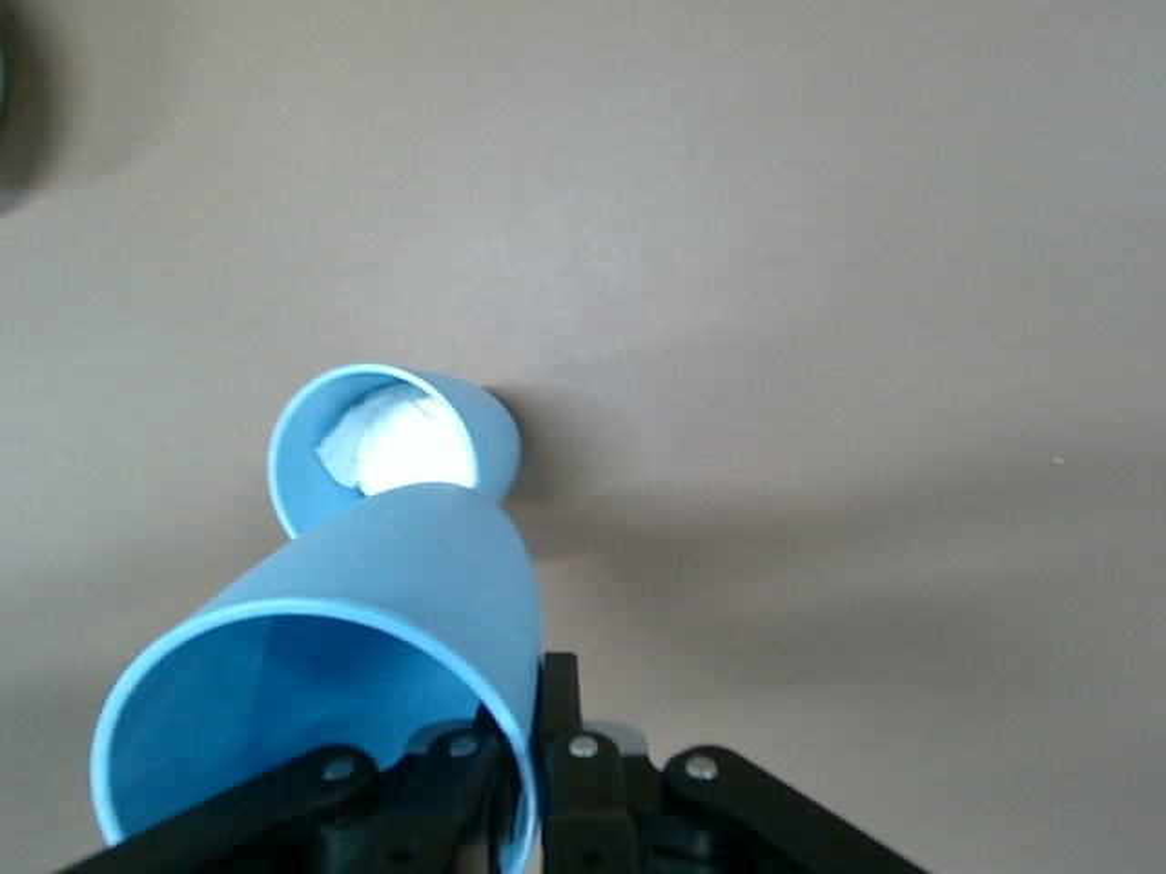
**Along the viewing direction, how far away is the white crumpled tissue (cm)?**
29.8 cm

